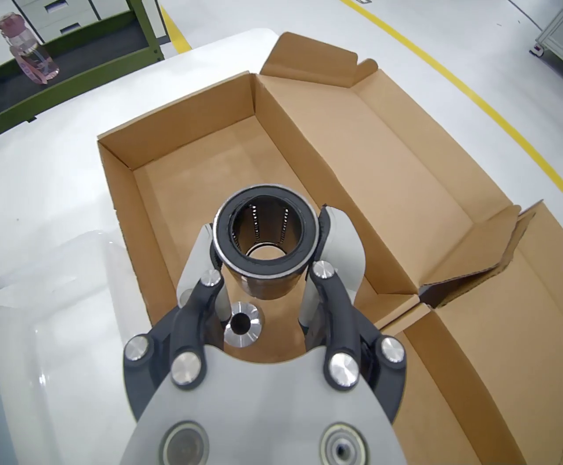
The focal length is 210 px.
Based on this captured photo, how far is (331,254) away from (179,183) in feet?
0.83

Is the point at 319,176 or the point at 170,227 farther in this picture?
the point at 170,227

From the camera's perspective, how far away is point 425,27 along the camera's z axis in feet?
4.53

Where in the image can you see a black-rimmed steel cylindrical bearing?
(266, 239)

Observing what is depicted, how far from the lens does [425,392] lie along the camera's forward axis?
7.66 inches

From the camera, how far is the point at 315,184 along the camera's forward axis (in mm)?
249

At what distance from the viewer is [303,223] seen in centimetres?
10.7

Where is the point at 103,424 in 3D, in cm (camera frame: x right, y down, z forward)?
(-17.9, 21.4, 19.9)

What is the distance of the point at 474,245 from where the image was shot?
7.84 inches

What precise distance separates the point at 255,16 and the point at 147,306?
2049 mm

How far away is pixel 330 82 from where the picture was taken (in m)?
0.33

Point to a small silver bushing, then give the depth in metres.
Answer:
[241,324], 0.184 metres

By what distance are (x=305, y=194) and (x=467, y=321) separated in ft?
0.67

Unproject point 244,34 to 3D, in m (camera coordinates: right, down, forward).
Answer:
(-0.057, -0.375, 0.399)

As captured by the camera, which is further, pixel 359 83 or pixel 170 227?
pixel 359 83

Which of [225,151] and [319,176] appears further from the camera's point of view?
[225,151]

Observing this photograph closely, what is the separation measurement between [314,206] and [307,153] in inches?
2.59

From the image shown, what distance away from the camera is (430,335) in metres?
0.18

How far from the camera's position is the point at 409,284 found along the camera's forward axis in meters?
0.17
